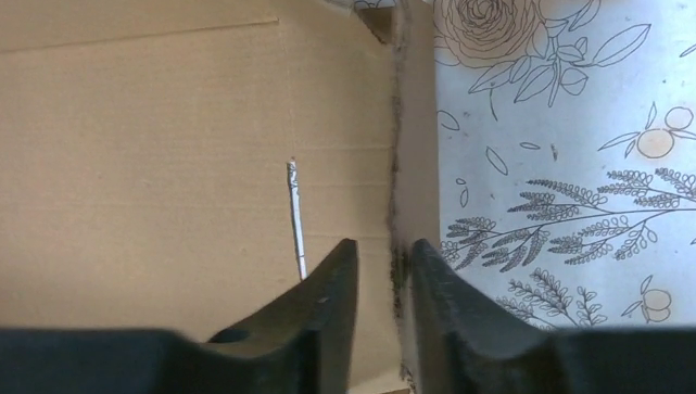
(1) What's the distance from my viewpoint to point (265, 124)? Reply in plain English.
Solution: Maybe 207 mm.
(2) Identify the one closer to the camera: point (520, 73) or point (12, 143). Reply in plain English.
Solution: That would be point (520, 73).
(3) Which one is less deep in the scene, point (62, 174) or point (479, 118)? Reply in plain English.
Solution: Point (479, 118) is closer to the camera.
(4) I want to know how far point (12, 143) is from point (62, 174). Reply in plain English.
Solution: It comes to 35 mm.
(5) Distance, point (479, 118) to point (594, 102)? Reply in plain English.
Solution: 41 mm
